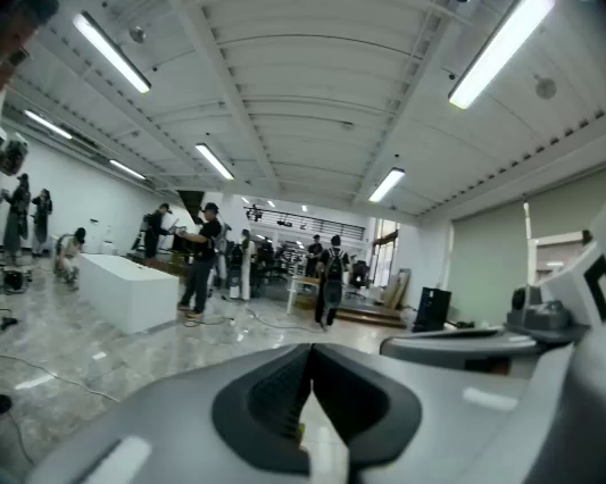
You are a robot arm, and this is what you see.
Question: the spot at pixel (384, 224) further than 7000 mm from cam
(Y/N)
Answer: N

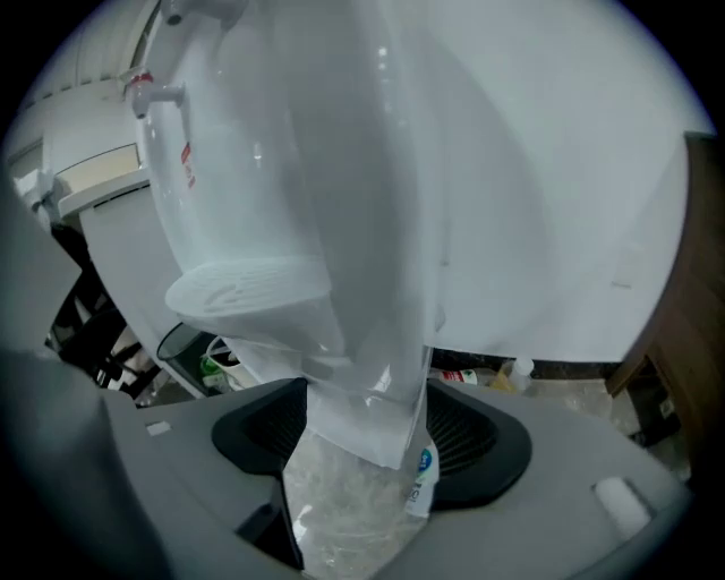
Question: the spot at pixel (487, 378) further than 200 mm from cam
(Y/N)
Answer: Y

